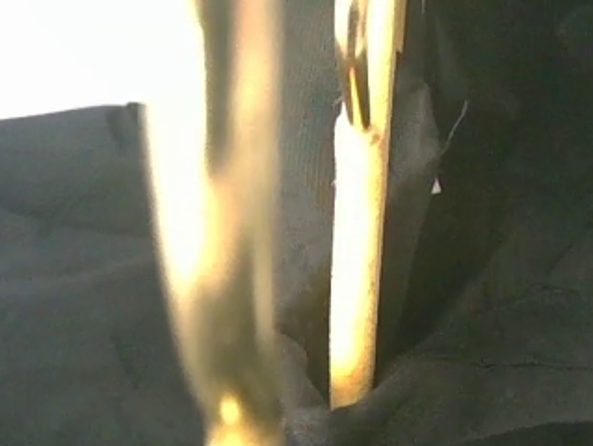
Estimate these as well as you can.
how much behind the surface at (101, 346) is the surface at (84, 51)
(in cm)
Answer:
About 32.1 centimetres
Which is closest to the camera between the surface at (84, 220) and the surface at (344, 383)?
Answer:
The surface at (344, 383)
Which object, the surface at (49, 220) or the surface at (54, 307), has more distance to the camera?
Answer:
The surface at (49, 220)
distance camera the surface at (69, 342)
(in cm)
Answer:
About 38.6 centimetres
